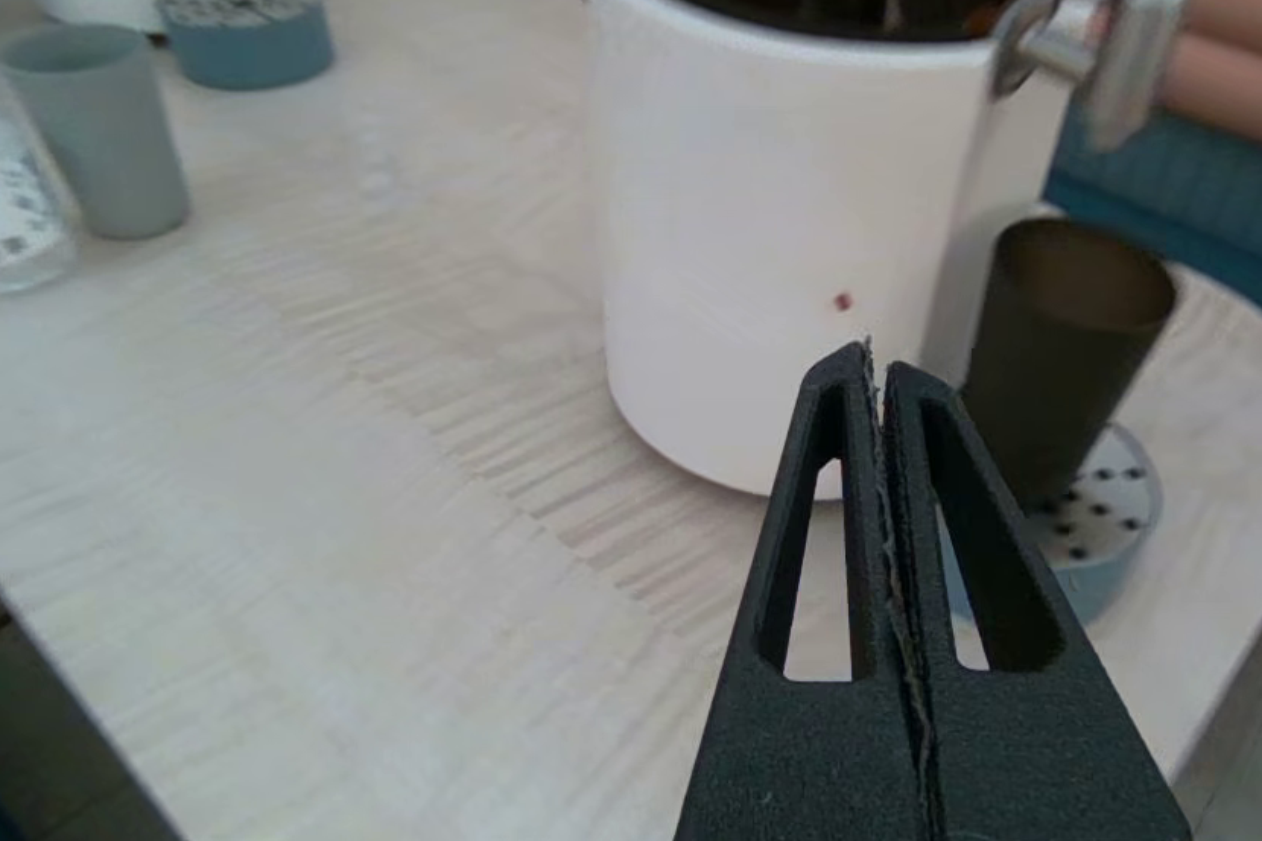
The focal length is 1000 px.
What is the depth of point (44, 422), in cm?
51.1
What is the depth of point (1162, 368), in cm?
61.3
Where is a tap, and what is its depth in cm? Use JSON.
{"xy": [1115, 31], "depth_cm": 33.4}
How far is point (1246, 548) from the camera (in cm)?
50.8
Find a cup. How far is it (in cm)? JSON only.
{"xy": [1060, 347], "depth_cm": 37.7}
